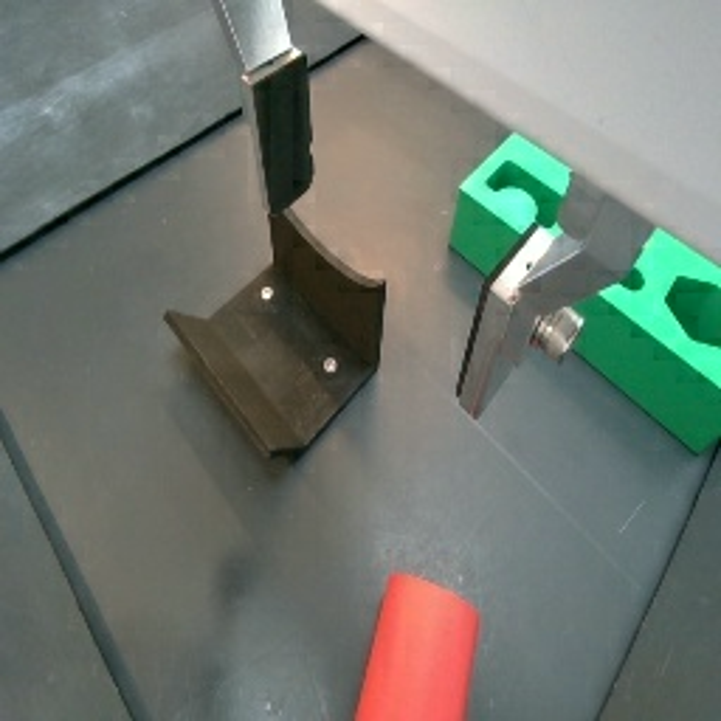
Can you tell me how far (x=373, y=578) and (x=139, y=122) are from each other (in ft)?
1.294

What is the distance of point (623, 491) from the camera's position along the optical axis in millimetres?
303

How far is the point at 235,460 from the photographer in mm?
309

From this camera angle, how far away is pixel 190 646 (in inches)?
10.08

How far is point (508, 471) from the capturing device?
0.308 meters

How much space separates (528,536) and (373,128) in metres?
0.355

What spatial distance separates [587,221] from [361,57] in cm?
52.9

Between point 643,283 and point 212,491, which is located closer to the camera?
point 212,491

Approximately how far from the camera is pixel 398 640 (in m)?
0.228

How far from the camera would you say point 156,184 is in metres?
0.437

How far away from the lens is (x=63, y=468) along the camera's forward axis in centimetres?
30.3

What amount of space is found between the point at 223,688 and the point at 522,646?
6.88 inches

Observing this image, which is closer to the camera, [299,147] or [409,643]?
[299,147]

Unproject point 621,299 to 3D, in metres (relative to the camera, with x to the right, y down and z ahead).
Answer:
(0.194, -0.033, 0.314)

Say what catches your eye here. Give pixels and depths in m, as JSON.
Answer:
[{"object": "fixture", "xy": [283, 353], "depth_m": 0.341}]

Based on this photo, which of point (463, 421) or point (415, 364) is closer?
point (463, 421)

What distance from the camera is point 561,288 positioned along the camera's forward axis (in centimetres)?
10.5

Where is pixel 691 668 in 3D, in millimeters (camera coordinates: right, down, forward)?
(178, 121, 229)
